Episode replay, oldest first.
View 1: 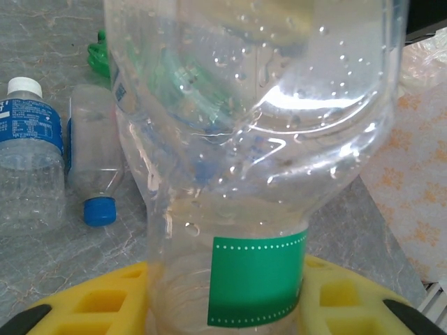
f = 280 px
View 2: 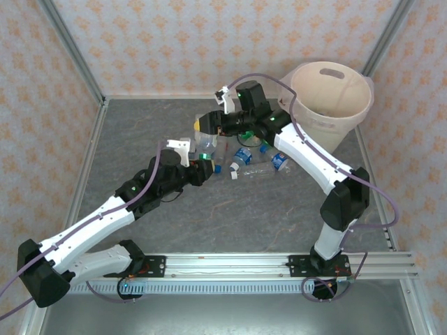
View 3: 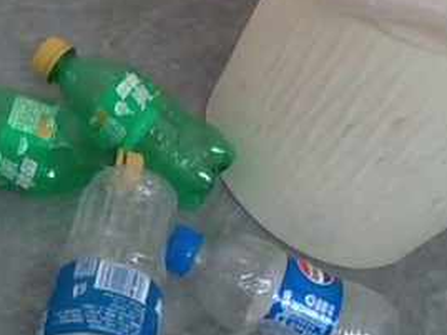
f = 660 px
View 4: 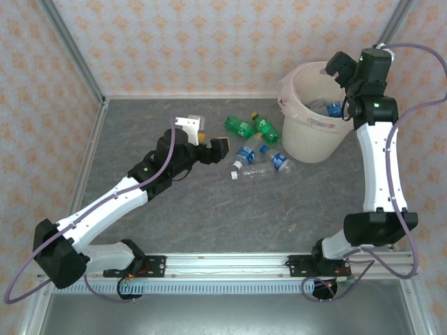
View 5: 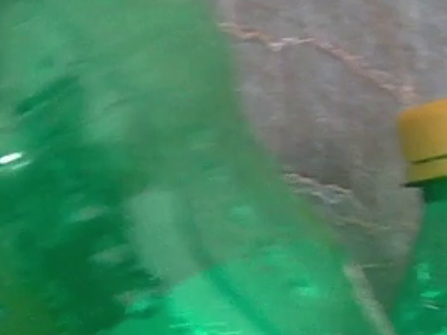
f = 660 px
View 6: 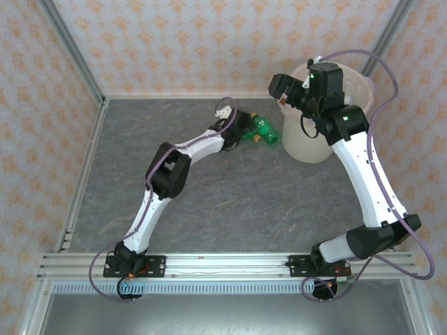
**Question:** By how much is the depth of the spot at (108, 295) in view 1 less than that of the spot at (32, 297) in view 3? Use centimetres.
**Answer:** 32.2 cm

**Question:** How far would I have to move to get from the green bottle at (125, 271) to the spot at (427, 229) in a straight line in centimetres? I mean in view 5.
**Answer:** about 9.6 cm

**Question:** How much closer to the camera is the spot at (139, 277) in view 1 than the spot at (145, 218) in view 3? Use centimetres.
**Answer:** 31.7 cm

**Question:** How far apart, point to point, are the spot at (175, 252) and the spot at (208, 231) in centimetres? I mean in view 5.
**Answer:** about 0.6 cm

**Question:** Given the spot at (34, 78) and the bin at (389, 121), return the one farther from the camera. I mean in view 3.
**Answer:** the spot at (34, 78)

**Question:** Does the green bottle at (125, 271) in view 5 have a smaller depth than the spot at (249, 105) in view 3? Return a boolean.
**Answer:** true

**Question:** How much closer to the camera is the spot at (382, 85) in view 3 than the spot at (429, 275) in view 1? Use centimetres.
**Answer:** 23.6 cm

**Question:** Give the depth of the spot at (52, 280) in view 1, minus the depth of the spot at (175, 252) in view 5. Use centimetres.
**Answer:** 17.3 cm

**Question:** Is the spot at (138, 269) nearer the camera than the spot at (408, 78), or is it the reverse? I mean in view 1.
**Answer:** the spot at (138, 269)

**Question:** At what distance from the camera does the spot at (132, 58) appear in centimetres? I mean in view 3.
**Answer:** about 56.2 cm

